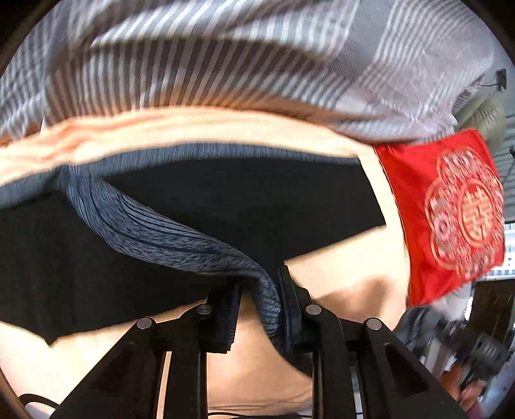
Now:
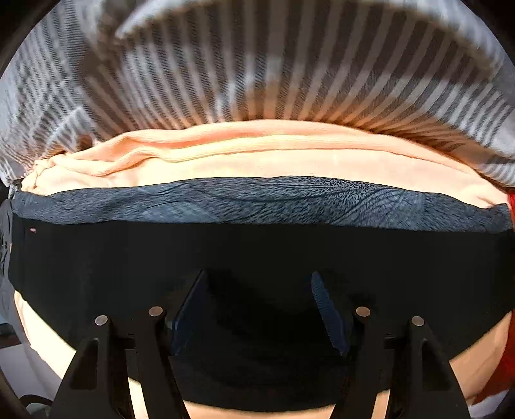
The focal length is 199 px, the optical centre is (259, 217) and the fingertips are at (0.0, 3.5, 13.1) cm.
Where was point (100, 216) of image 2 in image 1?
[45, 189]
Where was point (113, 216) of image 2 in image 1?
[53, 186]
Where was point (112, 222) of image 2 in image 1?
[52, 193]
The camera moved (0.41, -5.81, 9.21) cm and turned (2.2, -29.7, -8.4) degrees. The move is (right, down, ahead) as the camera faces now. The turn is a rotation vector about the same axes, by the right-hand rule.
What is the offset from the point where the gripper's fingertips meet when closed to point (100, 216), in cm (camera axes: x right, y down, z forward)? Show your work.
In image 1: (45, 189)
Lens distortion: too large to triangulate
Estimated depth: about 15.6 cm
Right of the camera: about -16.4 cm
Down from the camera: about -0.2 cm
From the fingertips = (right, down, depth) - fingertips = (-16.4, -0.2, 15.6) - (0.0, 3.5, 13.1) = (-16.4, -3.7, 2.5) cm
Between the fingers? no
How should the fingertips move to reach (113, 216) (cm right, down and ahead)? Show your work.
In image 1: (53, 186)
Lens distortion: too large to triangulate
Estimated depth: about 15.6 cm
Right of the camera: about -14.2 cm
Down from the camera: about -0.1 cm
From the fingertips = (right, down, depth) - fingertips = (-14.2, -0.1, 15.6) - (0.0, 3.5, 13.1) = (-14.2, -3.6, 2.5) cm
Between the fingers? no
